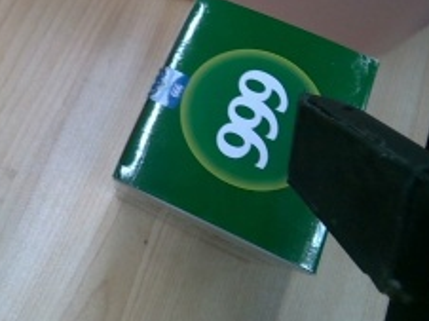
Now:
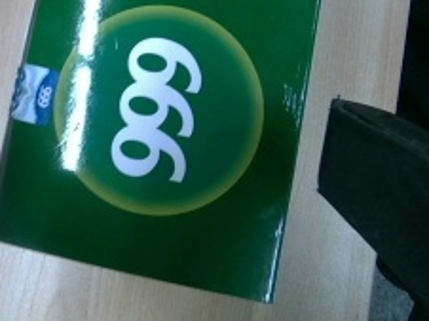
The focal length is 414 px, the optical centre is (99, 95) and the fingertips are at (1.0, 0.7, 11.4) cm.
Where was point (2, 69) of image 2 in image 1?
[103, 88]
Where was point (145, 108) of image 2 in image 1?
[245, 114]
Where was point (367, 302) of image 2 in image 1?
out of view
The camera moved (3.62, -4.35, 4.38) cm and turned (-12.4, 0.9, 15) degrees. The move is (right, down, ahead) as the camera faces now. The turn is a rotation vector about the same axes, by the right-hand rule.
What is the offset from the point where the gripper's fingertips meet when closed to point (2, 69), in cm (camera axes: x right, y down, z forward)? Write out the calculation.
In image 1: (103, 88)
Lens distortion: small
With the camera's turn undone = (103, 88) rotated by (12.4, -0.9, -15) degrees = (83, -2)
Disparity in x = 83 - 2 = 81 px
Pixels from centre = 83 - 99 = -16 px
Depth = (focal length * move right - pixels from centre * move ahead) / disparity = (414 * 3.62 - (-16) * 4.38) / 81 = (1498.68 - (-70.08)) / 81 = 1568.76 / 81 = 19.4 cm
Right of the camera = (x - centre x) * depth / focal length = (2 - 99) * 19.4 / 414 = -4.5 cm
Down from the camera = (y - centre y) * depth / focal length = (69 - 95) * 19.4 / 414 = -1.2 cm
From the fingertips = (right, down, depth) - fingertips = (-4.5, -1.2, 19.4) - (1.0, 0.7, 11.4) = (-5.5, -1.9, 8.0) cm
Between the fingers? no
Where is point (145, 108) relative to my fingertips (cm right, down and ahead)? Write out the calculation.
In image 1: (245, 114)
Lens distortion: small
With the camera's turn undone = (245, 114) rotated by (12.4, -0.9, -15) degrees = (229, -14)
Disparity in y = -14 - 108 = -122 px
Pixels from centre = -14 - 95 = -109 px
Depth = (focal length * move down - pixels from centre * move ahead) / disparity = (414 * (-4.35) - (-109) * 4.38) / (-122) = (-1800.9 - (-477.42)) / (-122) = -1323.48 / (-122) = 10.8 cm
Right of the camera = (x - centre x) * depth / focal length = (145 - 99) * 10.8 / 414 = 1.2 cm
Down from the camera = (y - centre y) * depth / focal length = (108 - 95) * 10.8 / 414 = 0.3 cm
From the fingertips = (right, down, depth) - fingertips = (1.2, 0.3, 10.8) - (1.0, 0.7, 11.4) = (0.2, -0.4, -0.6) cm
Between the fingers? yes
